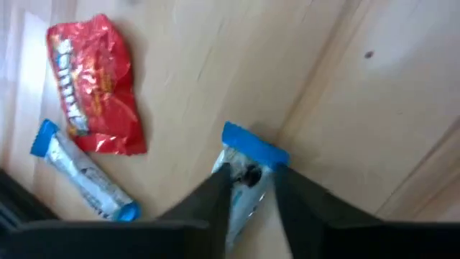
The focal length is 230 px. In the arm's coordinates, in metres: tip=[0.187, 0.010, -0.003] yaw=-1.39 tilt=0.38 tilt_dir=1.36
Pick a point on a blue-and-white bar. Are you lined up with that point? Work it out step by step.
Blue-and-white bar: at (247, 179)
Spot straight below the gripper: (253, 172)
Gap right in the image ≈ -0.003 m
Gap up in the image ≈ -0.005 m
Image right, in the arm's axes = (cos(yaw), sin(yaw)) = (cos(-1.39), sin(-1.39)) = (0.180, -0.984)
Image up, in the arm's axes = (-sin(yaw), cos(yaw)) = (0.984, 0.180)
Move = gap right × image right + gap up × image up = -0.003 × (0.180, -0.984) + (-0.005) × (0.984, 0.180) = (-0.005, 0.002) m
Target = tip + move = (0.187, 0.010) + (-0.005, 0.002) = (0.182, 0.012) m
Distance to move = √((-0.005)² + 0.002²) = 0.005 m
Lined up (within 0.02 m)? 0.005 < 0.02, so yes
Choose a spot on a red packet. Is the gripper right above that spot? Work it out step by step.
Red packet: at (94, 85)
Spot straight below the gripper: (253, 172)
Gap right in the image ≈ -0.094 m
Gap up in the image ≈ 0.040 m
Image right, in the arm's axes = (cos(yaw), sin(yaw)) = (cos(-1.39), sin(-1.39)) = (0.180, -0.984)
Image up, in the arm's axes = (-sin(yaw), cos(yaw)) = (0.984, 0.180)
Move = gap right × image right + gap up × image up = -0.094 × (0.180, -0.984) + 0.040 × (0.984, 0.180) = (0.022, 0.100) m
Target = tip + move = (0.187, 0.010) + (0.022, 0.100) = (0.209, 0.110) m
Distance to move = √(0.022² + 0.100²) = 0.102 m
Lined up (within 0.02 m)? 0.102 ≥ 0.02, so no
